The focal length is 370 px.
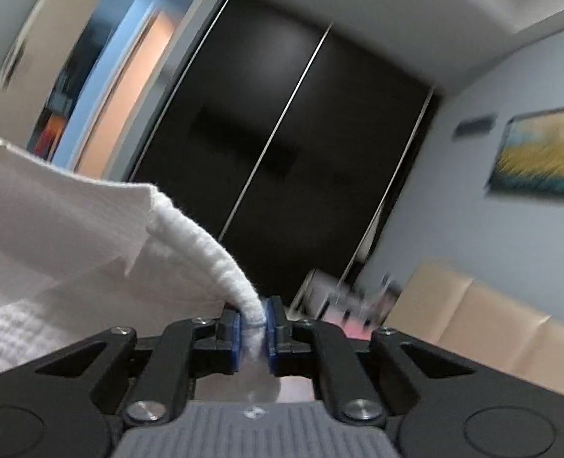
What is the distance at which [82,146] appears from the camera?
10.751 feet

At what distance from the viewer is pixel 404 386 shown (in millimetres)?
68

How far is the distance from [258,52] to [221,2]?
1.666 ft

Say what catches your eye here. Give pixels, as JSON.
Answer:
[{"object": "garment", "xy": [16, 230]}]

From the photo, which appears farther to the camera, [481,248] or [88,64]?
[88,64]

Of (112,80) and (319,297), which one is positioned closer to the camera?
(319,297)

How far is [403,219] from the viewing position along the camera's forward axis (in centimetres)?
237.4

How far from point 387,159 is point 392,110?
1.209 feet

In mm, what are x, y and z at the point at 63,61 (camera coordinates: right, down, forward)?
(-1596, -1238, 2151)

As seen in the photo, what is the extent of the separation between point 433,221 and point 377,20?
4.754ft

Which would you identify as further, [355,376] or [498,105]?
[498,105]

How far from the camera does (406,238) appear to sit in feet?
7.293

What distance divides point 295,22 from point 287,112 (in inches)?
27.75

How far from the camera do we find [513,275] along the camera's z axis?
3.952 feet

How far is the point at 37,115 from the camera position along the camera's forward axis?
2166 millimetres

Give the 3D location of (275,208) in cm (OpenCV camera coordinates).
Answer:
(-4.2, -13.8, 252.7)

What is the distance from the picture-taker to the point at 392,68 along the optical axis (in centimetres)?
247.9

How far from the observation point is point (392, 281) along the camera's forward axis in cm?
213.1
